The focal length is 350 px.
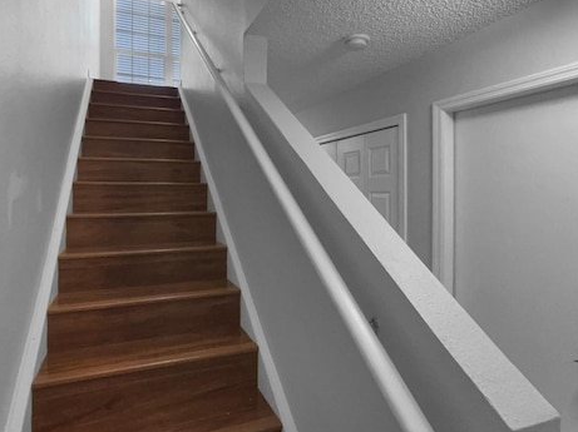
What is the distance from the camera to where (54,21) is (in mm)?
1517

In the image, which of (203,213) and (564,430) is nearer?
(564,430)

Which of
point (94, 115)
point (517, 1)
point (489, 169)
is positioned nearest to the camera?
point (517, 1)

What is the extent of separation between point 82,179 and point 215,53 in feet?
3.47

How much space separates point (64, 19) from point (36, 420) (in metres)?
1.82

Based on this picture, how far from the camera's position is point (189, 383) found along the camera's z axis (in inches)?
52.2

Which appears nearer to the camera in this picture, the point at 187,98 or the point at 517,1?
the point at 517,1

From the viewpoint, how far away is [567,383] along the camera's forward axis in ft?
4.38

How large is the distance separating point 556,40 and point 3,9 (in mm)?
1771

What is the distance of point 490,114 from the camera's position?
1.53 meters

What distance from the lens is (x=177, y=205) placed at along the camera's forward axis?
2.04 metres

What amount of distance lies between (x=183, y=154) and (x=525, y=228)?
80.7 inches

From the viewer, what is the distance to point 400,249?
751 mm

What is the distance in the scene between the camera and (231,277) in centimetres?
171

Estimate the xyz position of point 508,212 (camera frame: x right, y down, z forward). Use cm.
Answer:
(94, -2, 149)

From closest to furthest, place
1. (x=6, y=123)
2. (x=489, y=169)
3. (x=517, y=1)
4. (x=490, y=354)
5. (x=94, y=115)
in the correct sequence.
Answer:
(x=490, y=354) < (x=6, y=123) < (x=517, y=1) < (x=489, y=169) < (x=94, y=115)

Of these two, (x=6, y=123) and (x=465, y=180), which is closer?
(x=6, y=123)

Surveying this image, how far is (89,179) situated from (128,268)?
0.76 m

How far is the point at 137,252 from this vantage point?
1.62 meters

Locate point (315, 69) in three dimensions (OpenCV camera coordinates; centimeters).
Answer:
(14, -79, 182)

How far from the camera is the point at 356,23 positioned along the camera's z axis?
1.29m

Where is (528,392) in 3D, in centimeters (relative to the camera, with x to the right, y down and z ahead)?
(37, 27, 55)

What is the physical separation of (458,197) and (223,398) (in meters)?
1.37
